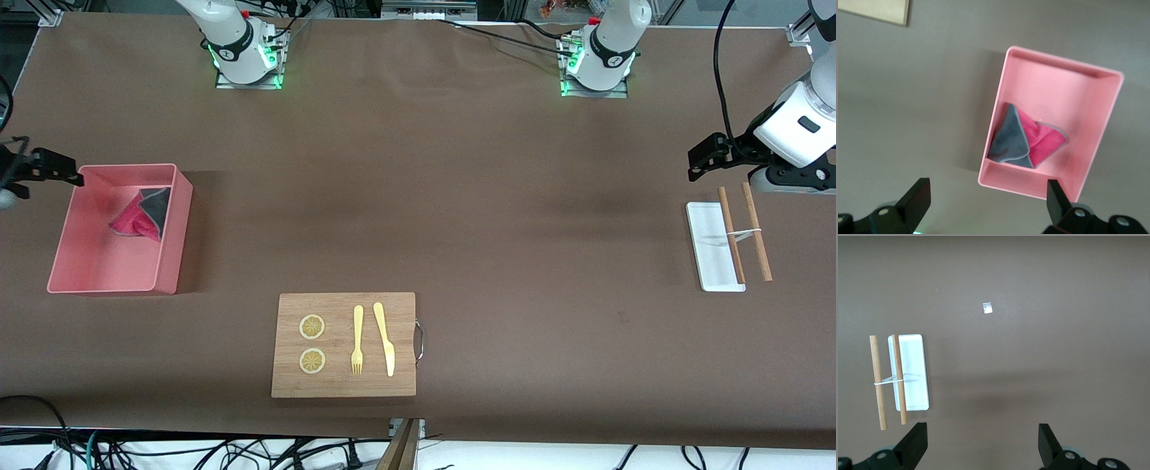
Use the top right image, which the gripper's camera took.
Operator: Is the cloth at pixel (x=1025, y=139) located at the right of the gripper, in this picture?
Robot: yes
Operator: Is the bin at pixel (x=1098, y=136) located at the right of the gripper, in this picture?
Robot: yes
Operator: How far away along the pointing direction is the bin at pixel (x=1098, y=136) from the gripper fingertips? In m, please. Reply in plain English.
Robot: Looks like 0.268 m.
